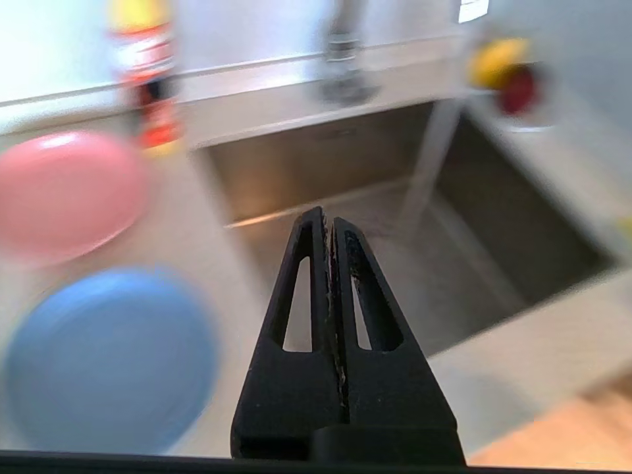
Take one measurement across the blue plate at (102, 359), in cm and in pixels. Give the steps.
Physical size ≈ 20.6 cm
Edges: (7, 357), (217, 363)
Size in the image = sqrt((217 - 7)^2 + (363 - 357)^2) = 210 px
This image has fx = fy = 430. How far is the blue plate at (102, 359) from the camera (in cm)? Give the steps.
Distance from the camera = focal length * physical size / size in the image = 430 * 20.6 / 210 = 42.2 cm
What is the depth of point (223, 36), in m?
0.648
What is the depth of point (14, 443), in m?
0.372
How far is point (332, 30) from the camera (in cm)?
68.8
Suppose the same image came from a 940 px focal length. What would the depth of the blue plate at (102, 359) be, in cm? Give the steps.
Distance from the camera = focal length * physical size / size in the image = 940 * 20.6 / 210 = 92.2 cm
